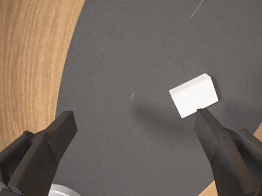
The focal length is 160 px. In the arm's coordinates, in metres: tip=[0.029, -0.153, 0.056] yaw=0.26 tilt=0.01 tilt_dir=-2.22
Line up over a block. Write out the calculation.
Block: at (194, 95)
Spot straight below the gripper: (137, 91)
Gap right in the image ≈ 0.062 m
Gap up in the image ≈ 0.000 m
Image right, in the arm's axes = (cos(yaw), sin(yaw)) = (cos(0.26), sin(0.26)) = (0.966, 0.257)
Image up, in the arm's axes = (-sin(yaw), cos(yaw)) = (-0.257, 0.966)
Move = gap right × image right + gap up × image up = 0.062 × (0.966, 0.257) + 0.000 × (-0.257, 0.966) = (0.060, 0.016) m
Goal = tip + move = (0.029, -0.153) + (0.060, 0.016) = (0.089, -0.137) m
Distance to move = √(0.060² + 0.016²) = 0.062 m
Lined up before the move (within 0.02 m)? 0.062 ≥ 0.02, so no
